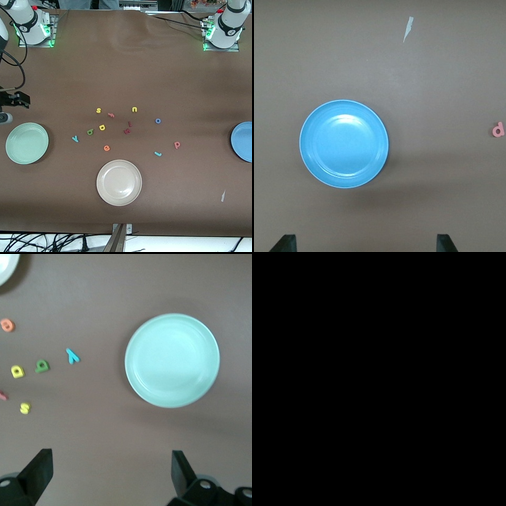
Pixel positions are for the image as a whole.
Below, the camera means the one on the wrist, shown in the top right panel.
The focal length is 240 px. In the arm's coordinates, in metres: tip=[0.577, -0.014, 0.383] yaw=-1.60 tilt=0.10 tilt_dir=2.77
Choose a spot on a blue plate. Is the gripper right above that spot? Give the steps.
Blue plate: at (344, 144)
Going straight down, the gripper lands at: (382, 147)
Offset right in the image ≈ -0.089 m
Offset up in the image ≈ 0.006 m
Image right, in the arm's axes = (cos(yaw), sin(yaw)) = (cos(-1.60), sin(-1.60)) = (-0.029, -1.000)
Image up, in the arm's axes = (-sin(yaw), cos(yaw)) = (1.000, -0.029)
Move = offset right × image right + offset up × image up = -0.089 × (-0.029, -1.000) + 0.006 × (1.000, -0.029) = (0.009, 0.089) m
Goal = tip + move = (0.577, -0.014) + (0.009, 0.089) = (0.586, 0.075) m
Distance to move = √(0.009² + 0.089²) = 0.089 m
Lined up (within 0.02 m)? 0.089 ≥ 0.02, so no
